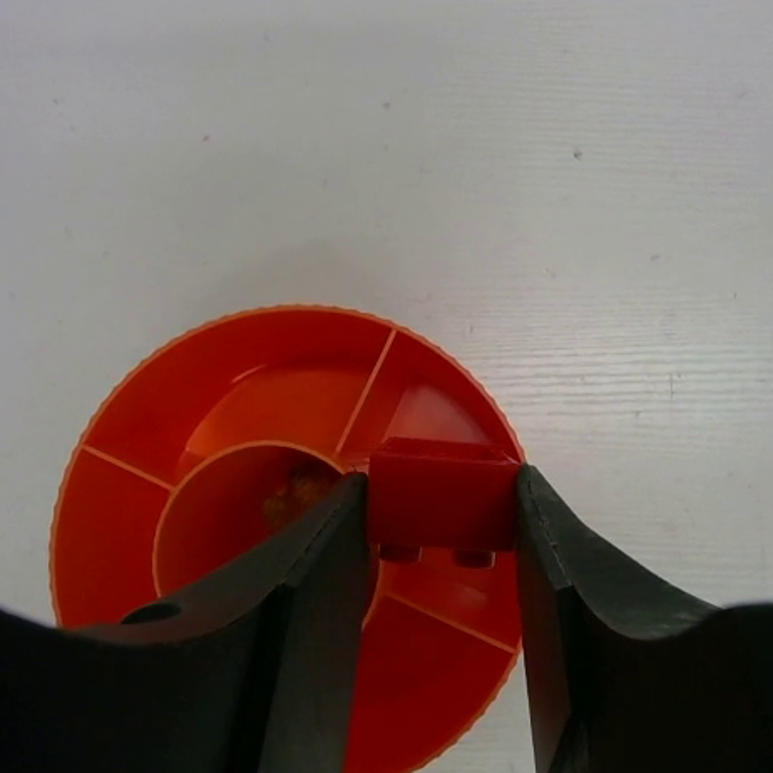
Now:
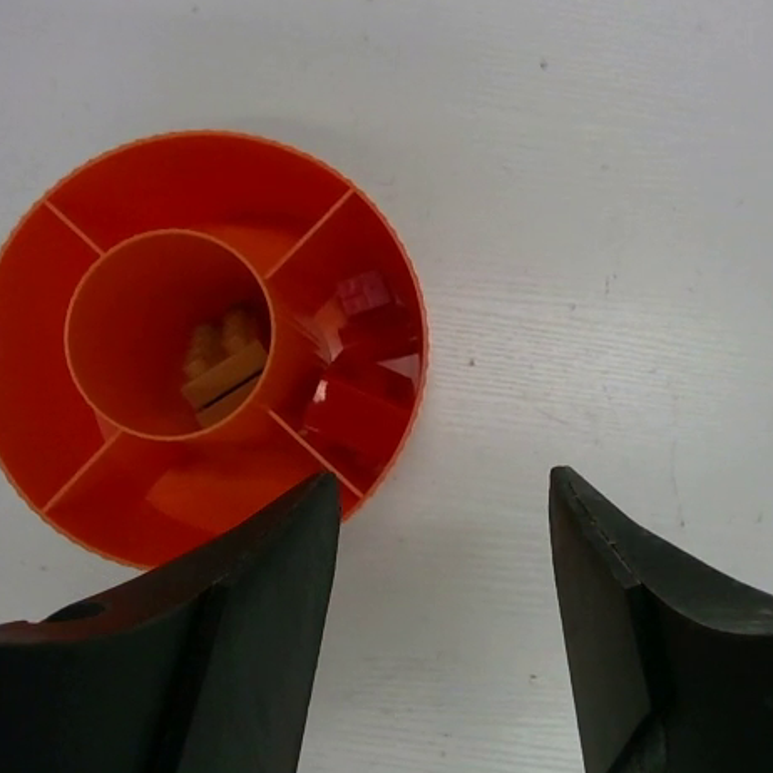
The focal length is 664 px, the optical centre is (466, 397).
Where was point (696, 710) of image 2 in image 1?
on the gripper
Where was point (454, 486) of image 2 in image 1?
hidden
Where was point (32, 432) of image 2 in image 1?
hidden
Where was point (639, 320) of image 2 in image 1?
[711, 419]
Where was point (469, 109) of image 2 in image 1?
[504, 211]
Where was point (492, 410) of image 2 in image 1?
hidden
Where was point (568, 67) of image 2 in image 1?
[604, 153]
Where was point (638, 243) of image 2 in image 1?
[700, 335]
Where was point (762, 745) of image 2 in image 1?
on the gripper
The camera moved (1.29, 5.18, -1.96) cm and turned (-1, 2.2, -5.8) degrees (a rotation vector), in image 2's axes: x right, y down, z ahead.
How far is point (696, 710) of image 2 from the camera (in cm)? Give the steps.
In image 1: it moves with the camera, so can't triangulate
Depth by eye: about 5.7 cm
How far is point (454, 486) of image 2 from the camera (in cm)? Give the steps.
In image 1: hidden, so can't triangulate
Depth by eye: about 30.7 cm
